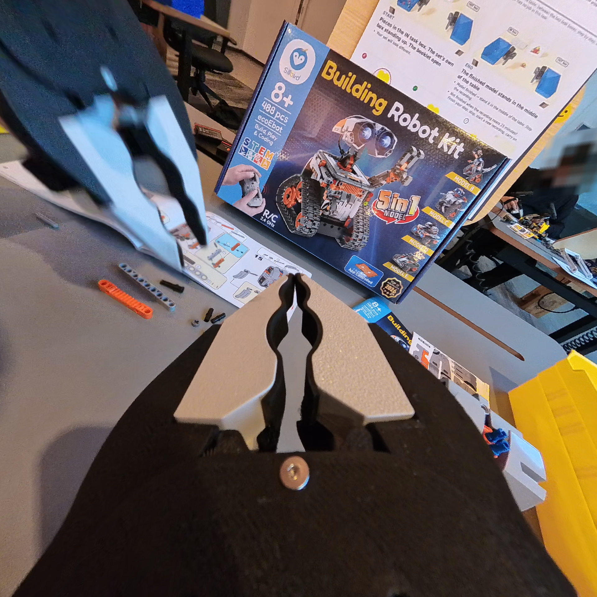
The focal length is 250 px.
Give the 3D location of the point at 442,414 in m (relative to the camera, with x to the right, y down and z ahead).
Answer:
(0.037, 0.030, 0.065)

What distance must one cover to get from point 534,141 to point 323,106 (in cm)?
30.0

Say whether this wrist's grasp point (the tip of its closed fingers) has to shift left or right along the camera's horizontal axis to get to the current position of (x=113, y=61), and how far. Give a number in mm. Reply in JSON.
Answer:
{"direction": "left", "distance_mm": 96}

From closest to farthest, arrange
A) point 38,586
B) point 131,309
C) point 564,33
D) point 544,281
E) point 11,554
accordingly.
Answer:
1. point 38,586
2. point 11,554
3. point 131,309
4. point 564,33
5. point 544,281

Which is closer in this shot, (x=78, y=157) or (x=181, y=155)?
(x=78, y=157)

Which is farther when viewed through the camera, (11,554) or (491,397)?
(491,397)

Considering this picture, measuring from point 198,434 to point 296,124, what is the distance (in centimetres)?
37.4

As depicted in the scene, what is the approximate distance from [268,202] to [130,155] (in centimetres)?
22.7

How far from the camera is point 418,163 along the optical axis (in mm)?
317

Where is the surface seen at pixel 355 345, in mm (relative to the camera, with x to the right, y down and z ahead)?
(20, 16, 86)

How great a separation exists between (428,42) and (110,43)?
1.329 feet

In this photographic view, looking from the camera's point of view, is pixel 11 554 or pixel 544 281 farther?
pixel 544 281

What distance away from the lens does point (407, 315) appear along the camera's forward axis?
41.0 centimetres

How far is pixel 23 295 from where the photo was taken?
0.205 m

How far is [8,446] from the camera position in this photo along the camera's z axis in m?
0.149

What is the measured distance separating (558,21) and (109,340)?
614 mm

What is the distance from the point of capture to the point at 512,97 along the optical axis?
33.8 cm

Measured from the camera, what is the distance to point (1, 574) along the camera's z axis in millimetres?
122

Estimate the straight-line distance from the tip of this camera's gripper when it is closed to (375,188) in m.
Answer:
0.246

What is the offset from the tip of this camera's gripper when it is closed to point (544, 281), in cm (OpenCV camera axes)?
(145.4, -8.9, 132.7)

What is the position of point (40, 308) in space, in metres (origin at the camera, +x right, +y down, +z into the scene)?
(-0.209, 0.008, 0.203)

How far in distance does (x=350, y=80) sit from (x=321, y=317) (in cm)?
34.7

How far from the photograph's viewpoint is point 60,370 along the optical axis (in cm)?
18.2

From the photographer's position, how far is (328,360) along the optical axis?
80 mm

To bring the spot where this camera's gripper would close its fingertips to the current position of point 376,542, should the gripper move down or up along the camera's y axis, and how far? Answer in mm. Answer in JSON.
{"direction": "down", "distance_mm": 54}

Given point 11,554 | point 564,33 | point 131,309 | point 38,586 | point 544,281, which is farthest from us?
point 544,281

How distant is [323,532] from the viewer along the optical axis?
4.3 centimetres
